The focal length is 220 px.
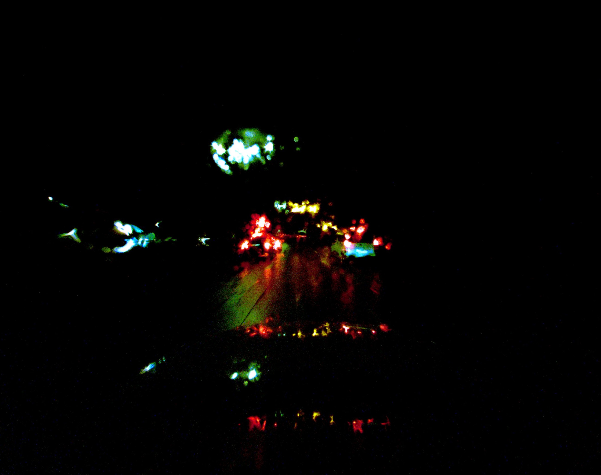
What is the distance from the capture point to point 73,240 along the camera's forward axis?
50662 millimetres

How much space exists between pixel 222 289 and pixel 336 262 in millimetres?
5924

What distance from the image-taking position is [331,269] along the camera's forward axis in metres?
10.6

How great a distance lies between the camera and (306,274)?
8882 millimetres

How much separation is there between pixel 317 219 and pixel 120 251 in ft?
179

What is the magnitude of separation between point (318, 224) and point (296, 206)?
33061mm

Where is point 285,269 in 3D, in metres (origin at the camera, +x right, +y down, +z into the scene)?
(-0.89, 1.52, 10.32)

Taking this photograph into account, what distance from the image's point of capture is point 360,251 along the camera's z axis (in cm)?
1101

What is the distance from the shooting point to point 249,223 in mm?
29540

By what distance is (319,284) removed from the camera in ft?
23.5

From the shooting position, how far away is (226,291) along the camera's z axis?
6.36 m

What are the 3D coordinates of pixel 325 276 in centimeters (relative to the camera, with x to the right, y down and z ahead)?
(77, 147, 826)

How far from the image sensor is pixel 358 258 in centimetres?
1094

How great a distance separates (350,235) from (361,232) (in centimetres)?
58

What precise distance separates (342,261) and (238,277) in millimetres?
5104

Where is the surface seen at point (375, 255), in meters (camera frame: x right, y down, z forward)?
(3.47, 0.91, 11.03)

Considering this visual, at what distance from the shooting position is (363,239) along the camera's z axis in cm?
1108
